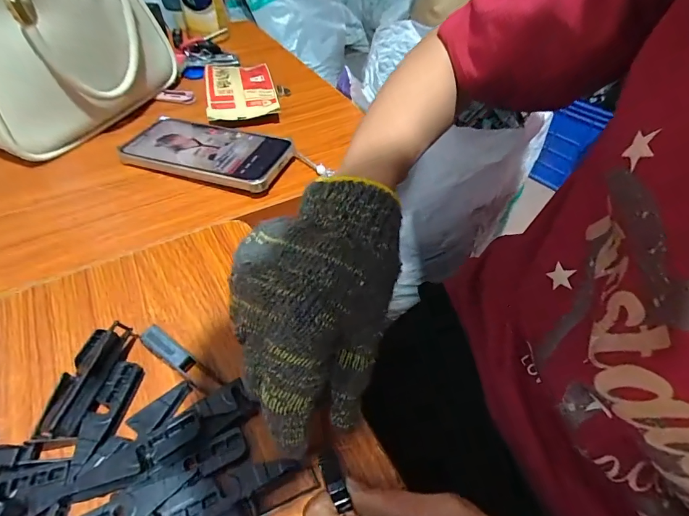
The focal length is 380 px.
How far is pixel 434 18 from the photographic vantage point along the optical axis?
53.39 inches

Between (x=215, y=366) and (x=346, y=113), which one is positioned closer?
(x=215, y=366)

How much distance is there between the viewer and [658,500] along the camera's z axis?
221 millimetres

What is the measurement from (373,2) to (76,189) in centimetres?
194.2

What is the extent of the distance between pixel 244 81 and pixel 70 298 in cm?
32.4

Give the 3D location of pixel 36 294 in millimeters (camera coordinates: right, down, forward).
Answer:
(-226, 27, 281)

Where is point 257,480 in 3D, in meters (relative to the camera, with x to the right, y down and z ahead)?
(-0.045, 0.115, 0.198)

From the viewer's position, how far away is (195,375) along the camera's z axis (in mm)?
242

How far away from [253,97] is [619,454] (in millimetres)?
467

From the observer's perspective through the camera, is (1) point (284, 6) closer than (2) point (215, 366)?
No

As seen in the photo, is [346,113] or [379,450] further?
[346,113]

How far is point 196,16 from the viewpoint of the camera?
583mm

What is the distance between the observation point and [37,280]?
29.2cm

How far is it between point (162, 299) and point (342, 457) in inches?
6.67

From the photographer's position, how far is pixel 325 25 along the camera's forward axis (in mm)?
1633

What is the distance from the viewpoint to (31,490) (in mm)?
190

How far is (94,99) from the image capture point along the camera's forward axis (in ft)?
1.28

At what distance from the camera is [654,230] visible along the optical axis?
0.16 m

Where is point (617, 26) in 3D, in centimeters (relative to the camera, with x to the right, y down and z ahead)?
(13.8, -11.7, 19.3)

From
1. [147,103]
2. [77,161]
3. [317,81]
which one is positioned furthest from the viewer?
[317,81]

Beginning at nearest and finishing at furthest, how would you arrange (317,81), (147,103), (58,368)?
(58,368), (147,103), (317,81)

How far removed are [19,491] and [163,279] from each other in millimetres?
146

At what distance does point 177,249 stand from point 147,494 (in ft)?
0.60
